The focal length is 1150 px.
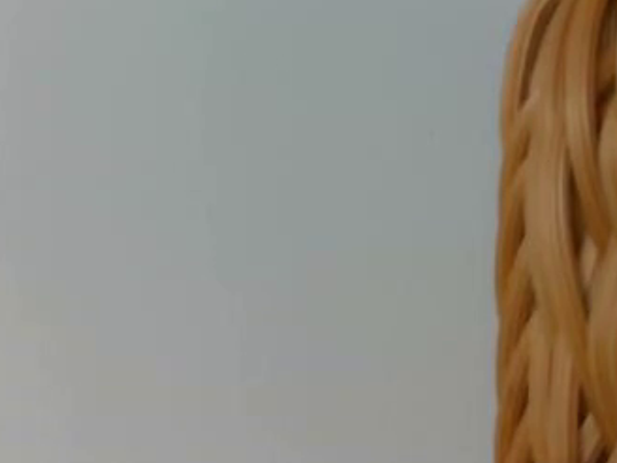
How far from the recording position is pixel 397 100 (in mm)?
297

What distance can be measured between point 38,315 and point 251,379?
0.051 metres

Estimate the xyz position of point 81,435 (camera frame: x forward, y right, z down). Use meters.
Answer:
(0.243, -0.048, 0.044)

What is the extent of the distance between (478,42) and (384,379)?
97mm

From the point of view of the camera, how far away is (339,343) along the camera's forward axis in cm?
27.5

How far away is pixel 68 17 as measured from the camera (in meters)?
0.261

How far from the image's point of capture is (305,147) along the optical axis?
0.283 m

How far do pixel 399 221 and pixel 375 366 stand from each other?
37mm

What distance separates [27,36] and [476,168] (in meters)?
0.120

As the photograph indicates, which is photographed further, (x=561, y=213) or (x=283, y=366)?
(x=283, y=366)

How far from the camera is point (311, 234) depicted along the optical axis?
0.278 metres

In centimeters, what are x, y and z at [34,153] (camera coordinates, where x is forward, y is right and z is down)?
(25.1, -6.0, -1.7)

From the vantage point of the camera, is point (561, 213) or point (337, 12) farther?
point (337, 12)

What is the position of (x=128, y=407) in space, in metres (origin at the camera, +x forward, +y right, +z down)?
(0.249, -0.039, 0.038)

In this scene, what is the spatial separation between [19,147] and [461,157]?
0.378 feet

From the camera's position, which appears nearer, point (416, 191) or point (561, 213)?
point (561, 213)

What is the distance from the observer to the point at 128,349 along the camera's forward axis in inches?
9.91

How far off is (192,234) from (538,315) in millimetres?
145

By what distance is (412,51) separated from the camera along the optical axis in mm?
303

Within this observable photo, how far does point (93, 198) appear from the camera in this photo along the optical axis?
25.5 centimetres

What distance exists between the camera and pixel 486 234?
30.0 cm
